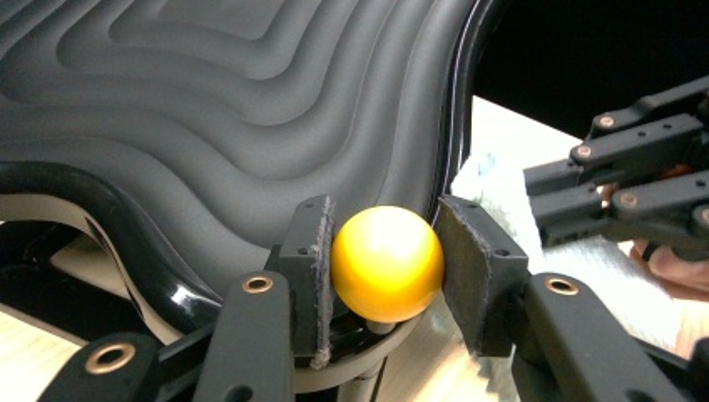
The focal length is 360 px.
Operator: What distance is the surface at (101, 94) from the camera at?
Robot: 163 mm
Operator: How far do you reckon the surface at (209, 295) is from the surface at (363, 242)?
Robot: 42 mm
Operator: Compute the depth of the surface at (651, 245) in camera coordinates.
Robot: 144 mm
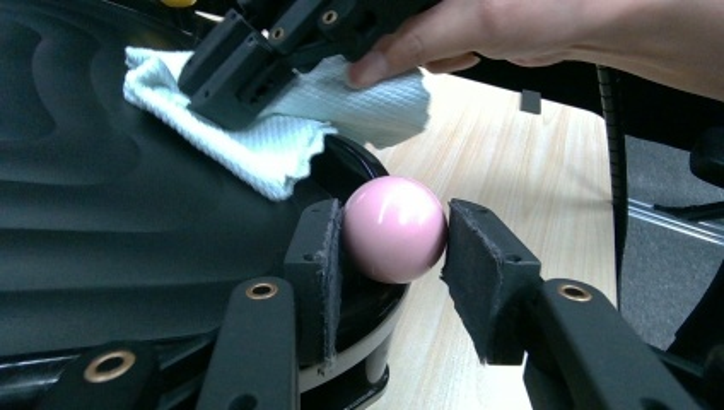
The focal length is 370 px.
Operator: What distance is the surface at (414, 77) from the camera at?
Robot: 165 mm
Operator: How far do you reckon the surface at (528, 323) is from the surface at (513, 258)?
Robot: 13 mm
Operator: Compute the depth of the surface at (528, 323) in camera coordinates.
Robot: 71 mm
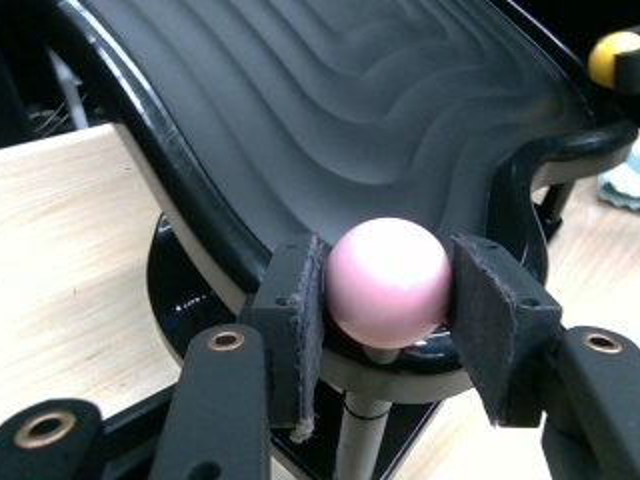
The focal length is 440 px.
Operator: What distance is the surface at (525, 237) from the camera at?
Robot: 157 mm
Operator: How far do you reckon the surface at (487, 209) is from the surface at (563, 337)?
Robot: 122 mm
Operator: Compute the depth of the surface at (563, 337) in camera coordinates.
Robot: 67 mm
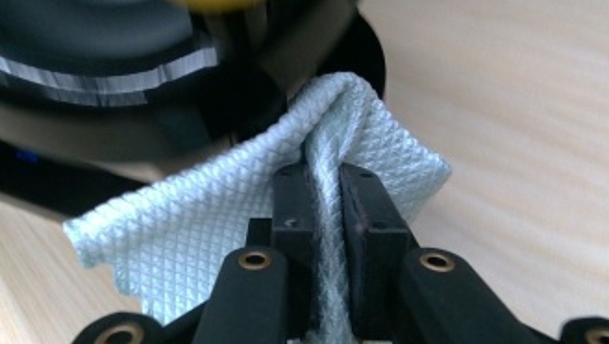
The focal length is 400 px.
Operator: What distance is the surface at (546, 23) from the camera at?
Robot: 256 mm
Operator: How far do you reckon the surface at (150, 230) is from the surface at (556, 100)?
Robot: 209 mm
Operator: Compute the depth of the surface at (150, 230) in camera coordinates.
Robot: 96 mm
